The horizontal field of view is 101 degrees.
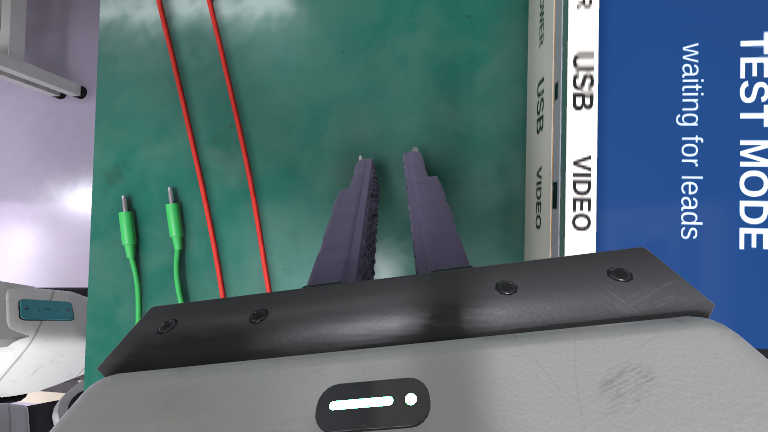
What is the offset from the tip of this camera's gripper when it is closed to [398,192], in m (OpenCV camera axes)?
(0.006, 0.011, 0.032)

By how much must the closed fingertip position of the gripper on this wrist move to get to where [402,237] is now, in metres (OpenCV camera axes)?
(0.009, 0.045, 0.031)

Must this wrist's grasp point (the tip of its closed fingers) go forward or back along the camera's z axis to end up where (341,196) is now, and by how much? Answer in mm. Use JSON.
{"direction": "back", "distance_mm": 51}

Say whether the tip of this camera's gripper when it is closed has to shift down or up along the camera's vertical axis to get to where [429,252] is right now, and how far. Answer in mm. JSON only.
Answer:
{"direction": "down", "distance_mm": 40}

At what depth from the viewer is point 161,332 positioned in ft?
0.253

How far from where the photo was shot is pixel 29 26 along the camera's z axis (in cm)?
117.1

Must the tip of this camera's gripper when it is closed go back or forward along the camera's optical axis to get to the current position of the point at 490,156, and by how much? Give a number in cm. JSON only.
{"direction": "forward", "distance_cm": 2.7}

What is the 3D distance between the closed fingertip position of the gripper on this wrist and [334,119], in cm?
7.3

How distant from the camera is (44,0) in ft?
3.831

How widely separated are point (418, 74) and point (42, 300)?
64.5 centimetres

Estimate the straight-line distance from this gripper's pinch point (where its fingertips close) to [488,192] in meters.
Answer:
0.078

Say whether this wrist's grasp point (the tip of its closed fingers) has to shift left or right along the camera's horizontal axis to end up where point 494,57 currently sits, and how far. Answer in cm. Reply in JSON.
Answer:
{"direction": "right", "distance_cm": 7.7}

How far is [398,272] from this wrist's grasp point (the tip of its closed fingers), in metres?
0.077

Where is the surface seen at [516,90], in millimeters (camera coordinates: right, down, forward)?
(97, -92, 232)

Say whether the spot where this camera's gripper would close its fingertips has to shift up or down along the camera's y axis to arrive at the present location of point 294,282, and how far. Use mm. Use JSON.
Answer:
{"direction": "down", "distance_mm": 80}

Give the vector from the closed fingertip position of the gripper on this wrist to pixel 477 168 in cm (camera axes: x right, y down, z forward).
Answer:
(6.5, -0.7, 2.7)

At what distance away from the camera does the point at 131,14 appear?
0.854ft

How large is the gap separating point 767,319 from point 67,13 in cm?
186.4

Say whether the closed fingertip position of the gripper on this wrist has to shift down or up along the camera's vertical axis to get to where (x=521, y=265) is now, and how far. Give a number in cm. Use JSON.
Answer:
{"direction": "down", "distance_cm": 4.0}
